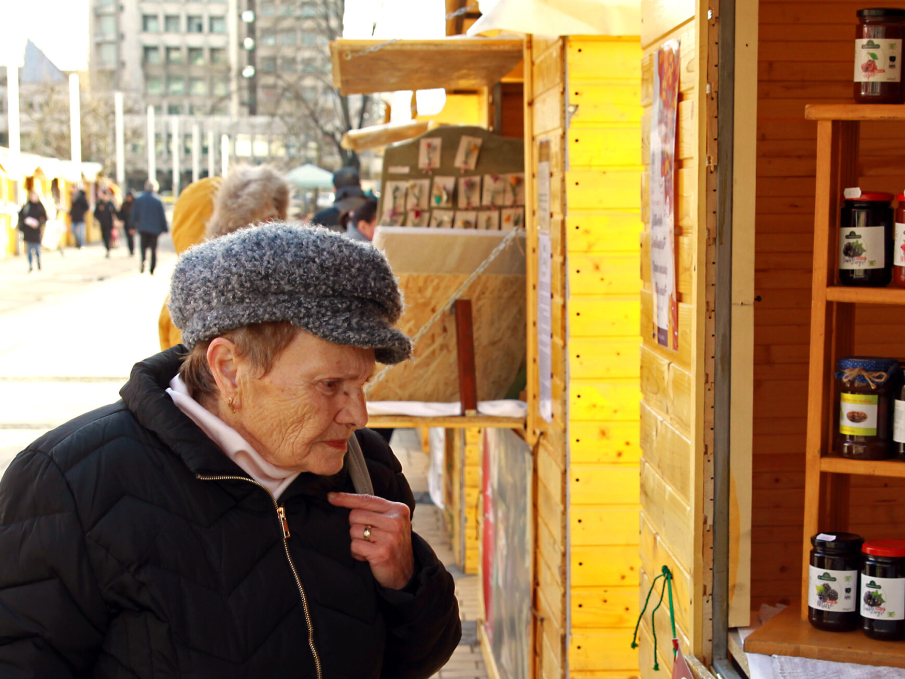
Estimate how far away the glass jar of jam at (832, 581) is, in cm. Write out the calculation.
Edge pixels: (837, 532), (831, 631)
Actual size ~ 21.0 cm
Size in the image = sqrt((837 - 831)**2 + (631 - 532)**2) = 99 px
Focal length ~ 1390 px
Depth = focal length * actual size / size in the image = 1390 * 21.0 / 99 = 294.8 cm
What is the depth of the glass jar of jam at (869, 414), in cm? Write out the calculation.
Edge pixels: (868, 356), (860, 460)
Actual size ~ 21.5 cm
Size in the image = sqrt((868 - 860)**2 + (460 - 356)**2) = 104 px
Depth = focal length * actual size / size in the image = 1390 * 21.5 / 104 = 287.4 cm
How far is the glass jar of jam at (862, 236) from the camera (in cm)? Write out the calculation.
Edge pixels: (867, 191), (864, 286)
Actual size ~ 19.3 cm
Size in the image = sqrt((867 - 864)**2 + (286 - 191)**2) = 95 px
Depth = focal length * actual size / size in the image = 1390 * 19.3 / 95 = 282.4 cm
